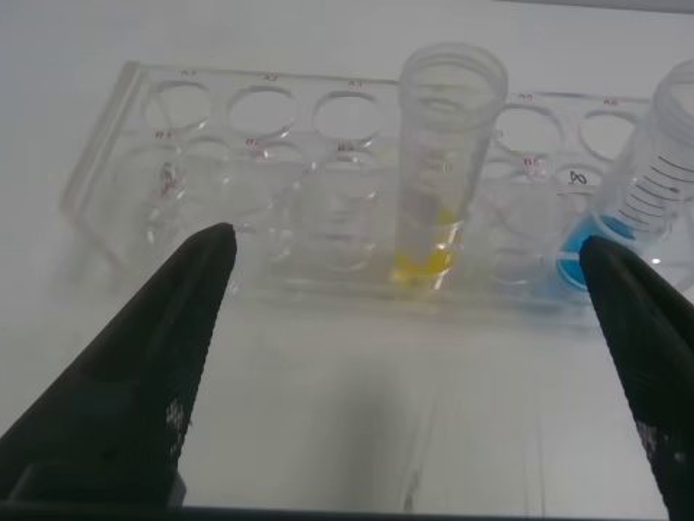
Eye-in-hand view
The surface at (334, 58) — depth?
Roughly 32.1 cm.

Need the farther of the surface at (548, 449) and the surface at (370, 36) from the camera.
The surface at (370, 36).

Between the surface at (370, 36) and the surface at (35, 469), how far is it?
Best guess: 33.1 cm.

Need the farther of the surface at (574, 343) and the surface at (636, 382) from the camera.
The farther one is the surface at (574, 343).

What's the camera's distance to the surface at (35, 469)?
It's about 6.3 cm away.

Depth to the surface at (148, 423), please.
The surface at (148, 423) sits about 7.6 cm away.

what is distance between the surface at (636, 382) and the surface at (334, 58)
Approximately 29.0 cm.

